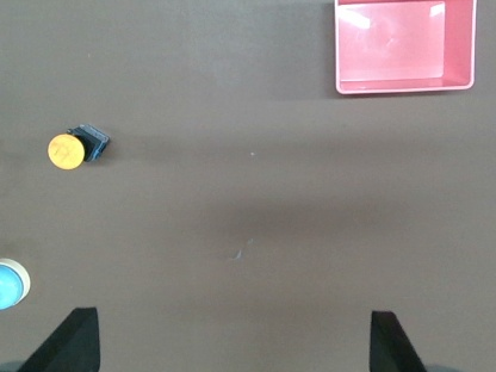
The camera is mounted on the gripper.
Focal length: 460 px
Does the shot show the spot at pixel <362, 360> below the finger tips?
Yes.
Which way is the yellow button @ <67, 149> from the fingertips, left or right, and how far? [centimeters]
Left by 20.5 centimeters.
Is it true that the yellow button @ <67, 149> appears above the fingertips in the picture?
Yes.
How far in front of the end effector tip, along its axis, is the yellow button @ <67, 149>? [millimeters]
Roughly 341 millimeters.
